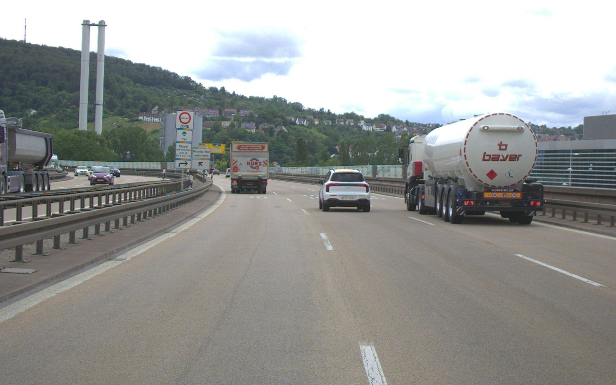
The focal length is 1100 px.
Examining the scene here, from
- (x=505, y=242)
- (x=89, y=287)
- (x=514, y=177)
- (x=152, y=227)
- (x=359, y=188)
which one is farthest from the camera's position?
(x=359, y=188)

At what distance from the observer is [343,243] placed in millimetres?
23926

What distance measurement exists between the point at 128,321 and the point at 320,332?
2.02m

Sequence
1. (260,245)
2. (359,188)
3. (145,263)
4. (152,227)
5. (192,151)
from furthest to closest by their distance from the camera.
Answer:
(192,151), (359,188), (152,227), (260,245), (145,263)

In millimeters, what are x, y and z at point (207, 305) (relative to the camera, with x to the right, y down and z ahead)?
(-1135, 1329, 12603)

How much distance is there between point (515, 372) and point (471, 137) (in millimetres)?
25173

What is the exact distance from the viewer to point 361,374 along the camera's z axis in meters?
8.43

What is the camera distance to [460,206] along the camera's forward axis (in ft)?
113

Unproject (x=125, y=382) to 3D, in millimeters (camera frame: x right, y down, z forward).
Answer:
(-1303, 1390, 7923)

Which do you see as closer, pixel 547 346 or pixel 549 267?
pixel 547 346

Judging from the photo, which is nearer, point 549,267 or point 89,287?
point 89,287

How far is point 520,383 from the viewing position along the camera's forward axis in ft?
26.6

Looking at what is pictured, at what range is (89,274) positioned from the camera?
16.1 m

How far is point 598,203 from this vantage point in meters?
32.4

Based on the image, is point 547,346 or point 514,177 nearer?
point 547,346

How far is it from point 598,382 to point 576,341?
2076mm

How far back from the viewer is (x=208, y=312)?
11936 millimetres

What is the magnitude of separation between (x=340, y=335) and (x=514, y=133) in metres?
22.4

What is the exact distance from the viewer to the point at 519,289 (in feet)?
48.8

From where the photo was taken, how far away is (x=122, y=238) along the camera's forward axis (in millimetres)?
23028

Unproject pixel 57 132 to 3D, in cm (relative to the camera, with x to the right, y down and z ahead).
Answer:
(-1165, -259, 5166)

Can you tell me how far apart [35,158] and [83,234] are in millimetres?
28794

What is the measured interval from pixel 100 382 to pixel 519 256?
14013mm
